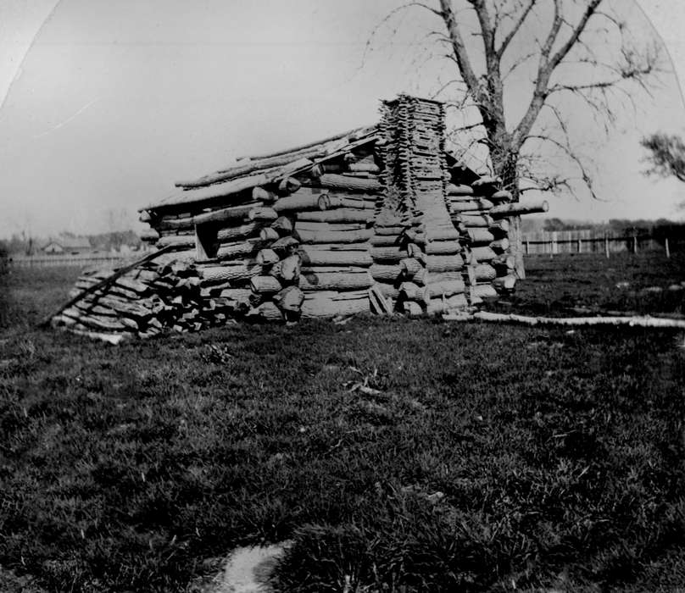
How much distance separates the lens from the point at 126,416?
5.87 metres

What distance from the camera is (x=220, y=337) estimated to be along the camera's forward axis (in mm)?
9664

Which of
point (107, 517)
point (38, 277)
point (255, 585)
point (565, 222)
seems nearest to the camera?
point (255, 585)

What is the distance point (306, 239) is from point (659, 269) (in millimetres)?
15654

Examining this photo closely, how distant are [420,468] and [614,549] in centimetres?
155

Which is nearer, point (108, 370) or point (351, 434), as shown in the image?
point (351, 434)

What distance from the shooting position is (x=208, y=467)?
466cm

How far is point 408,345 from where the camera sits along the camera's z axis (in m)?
8.44

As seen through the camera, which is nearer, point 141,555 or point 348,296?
point 141,555

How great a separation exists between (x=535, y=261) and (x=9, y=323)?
2577 cm

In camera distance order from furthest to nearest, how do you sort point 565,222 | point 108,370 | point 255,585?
1. point 565,222
2. point 108,370
3. point 255,585

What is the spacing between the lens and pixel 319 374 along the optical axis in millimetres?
6855

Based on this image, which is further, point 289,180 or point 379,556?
point 289,180

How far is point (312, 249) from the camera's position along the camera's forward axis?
1196 cm

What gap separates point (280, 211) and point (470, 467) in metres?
7.80

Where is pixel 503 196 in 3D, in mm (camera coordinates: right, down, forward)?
(4726, -2955, 15641)

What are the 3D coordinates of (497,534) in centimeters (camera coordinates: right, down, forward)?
(103, 159, 354)

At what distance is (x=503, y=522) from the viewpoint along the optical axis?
12.1 ft

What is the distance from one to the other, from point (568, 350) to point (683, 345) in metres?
1.57

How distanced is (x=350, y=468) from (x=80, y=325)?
9930mm

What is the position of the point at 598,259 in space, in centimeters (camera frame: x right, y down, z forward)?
(1317, -190, 2739)

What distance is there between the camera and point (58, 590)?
10.8 feet

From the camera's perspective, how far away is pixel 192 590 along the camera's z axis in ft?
10.7
